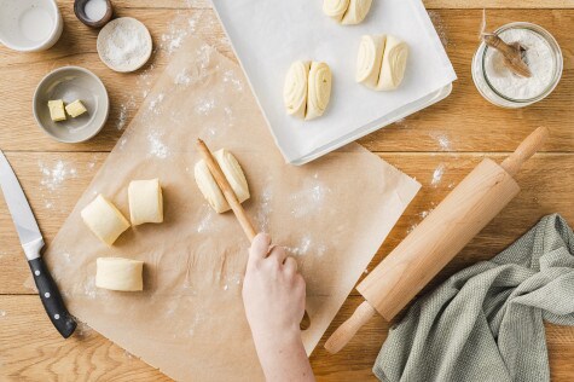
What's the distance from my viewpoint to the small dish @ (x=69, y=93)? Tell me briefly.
Somewhere near 124 centimetres.
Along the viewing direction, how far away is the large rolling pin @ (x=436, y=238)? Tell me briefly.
116 centimetres, roughly.
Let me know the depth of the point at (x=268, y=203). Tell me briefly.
Around 125 centimetres.
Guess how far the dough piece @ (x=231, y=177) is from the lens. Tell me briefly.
Roughly 122 centimetres.
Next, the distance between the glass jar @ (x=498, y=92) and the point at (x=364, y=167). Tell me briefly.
Around 21 centimetres, point to point.
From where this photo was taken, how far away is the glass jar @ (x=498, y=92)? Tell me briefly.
121 centimetres.
